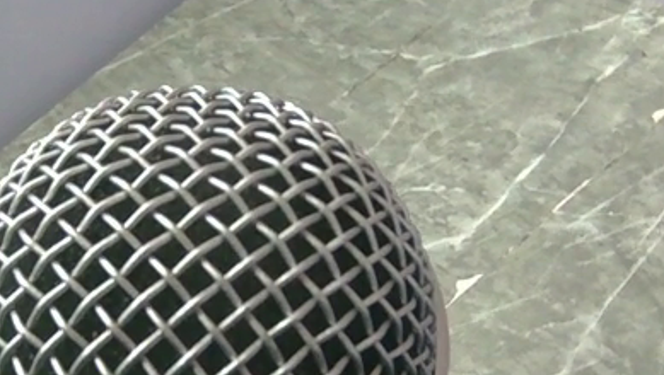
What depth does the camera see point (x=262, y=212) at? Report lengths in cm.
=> 6.7 cm.
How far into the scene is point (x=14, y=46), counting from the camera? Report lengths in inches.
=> 31.7 in.
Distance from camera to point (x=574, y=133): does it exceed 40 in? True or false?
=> False.
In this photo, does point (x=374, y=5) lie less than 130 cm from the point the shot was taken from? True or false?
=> True.
